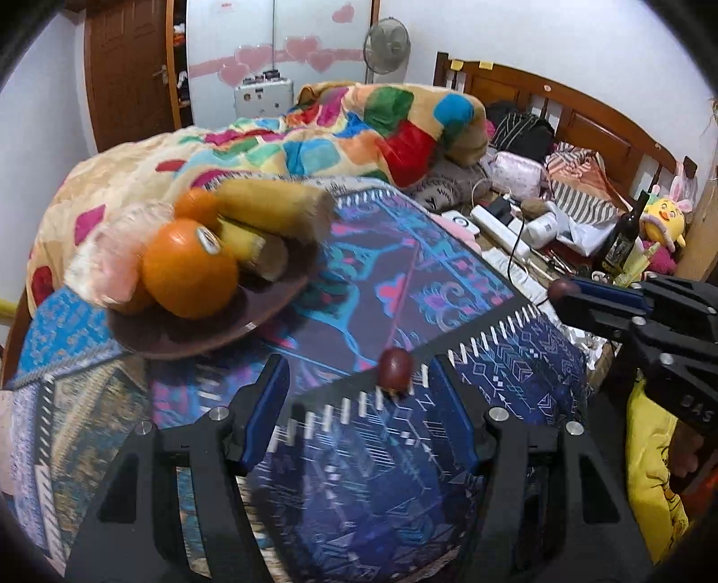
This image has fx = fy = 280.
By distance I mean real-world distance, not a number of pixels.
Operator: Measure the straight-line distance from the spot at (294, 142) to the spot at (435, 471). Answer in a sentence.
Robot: My estimate is 62.0 centimetres.
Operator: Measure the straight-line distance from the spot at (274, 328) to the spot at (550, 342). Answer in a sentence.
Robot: My estimate is 19.7 centimetres.
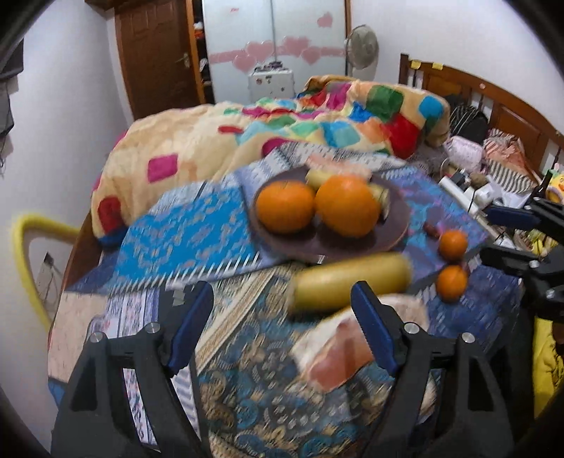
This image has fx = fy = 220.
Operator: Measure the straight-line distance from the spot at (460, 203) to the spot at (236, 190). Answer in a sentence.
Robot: My estimate is 68.0 centimetres.
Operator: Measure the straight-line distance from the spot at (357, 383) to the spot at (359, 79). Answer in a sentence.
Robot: My estimate is 227.8 centimetres.
